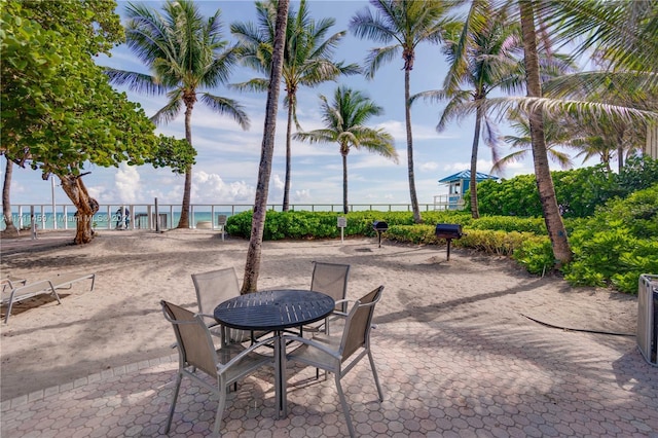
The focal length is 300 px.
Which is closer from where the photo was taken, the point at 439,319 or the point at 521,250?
the point at 439,319

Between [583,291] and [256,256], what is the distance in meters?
5.88

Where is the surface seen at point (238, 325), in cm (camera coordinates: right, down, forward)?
(-71, 83, 235)

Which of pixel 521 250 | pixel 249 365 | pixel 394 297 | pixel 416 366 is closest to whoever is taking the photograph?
pixel 249 365

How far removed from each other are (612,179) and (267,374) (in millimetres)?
11655

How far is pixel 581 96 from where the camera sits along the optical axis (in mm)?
5859

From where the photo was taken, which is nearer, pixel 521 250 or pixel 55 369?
pixel 55 369

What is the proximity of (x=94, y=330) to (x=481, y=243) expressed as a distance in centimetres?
898

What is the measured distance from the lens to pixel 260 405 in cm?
249

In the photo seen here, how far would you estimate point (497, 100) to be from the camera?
19.1ft

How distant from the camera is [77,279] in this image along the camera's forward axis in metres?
5.61

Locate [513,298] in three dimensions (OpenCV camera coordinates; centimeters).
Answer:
(330, 142, 538)

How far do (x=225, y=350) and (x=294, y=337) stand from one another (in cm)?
68

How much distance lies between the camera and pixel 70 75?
3.18m

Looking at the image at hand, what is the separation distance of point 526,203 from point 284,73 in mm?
12193

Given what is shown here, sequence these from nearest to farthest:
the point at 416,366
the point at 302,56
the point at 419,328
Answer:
1. the point at 416,366
2. the point at 419,328
3. the point at 302,56

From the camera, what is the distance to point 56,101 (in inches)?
120

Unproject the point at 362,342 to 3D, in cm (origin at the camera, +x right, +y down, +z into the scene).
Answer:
(29, 107, 260)

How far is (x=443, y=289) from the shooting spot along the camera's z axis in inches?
237

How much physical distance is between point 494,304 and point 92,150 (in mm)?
6296

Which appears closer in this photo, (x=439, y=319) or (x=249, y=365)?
(x=249, y=365)

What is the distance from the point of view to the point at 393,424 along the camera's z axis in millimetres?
2260

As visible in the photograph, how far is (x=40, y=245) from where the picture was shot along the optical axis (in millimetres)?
9883
